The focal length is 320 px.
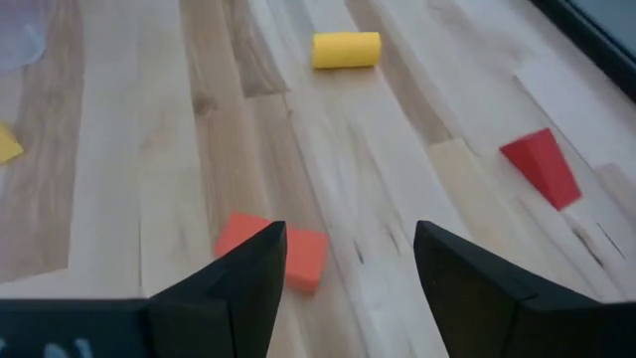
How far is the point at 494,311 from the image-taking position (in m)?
0.07

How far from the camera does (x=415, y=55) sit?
0.32 metres

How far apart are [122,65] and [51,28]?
9.3cm

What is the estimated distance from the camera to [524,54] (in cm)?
33.4

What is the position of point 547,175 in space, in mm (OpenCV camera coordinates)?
(173, -5, 245)

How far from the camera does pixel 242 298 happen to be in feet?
0.21

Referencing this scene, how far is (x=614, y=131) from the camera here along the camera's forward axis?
0.938 feet

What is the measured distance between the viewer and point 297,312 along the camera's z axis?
196 mm

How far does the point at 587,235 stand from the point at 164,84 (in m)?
0.36

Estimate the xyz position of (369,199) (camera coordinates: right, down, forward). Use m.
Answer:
(0.035, 0.013, 0.238)

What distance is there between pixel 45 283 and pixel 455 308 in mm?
235

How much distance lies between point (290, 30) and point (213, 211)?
0.689ft

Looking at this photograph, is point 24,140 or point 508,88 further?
point 508,88

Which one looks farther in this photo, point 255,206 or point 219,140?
point 219,140

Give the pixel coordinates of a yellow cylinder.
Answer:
(347, 50)

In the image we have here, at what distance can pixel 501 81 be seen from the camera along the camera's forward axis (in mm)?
311

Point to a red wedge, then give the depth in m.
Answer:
[542,165], 0.245 m

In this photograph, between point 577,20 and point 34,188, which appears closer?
point 34,188

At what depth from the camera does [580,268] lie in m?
0.22
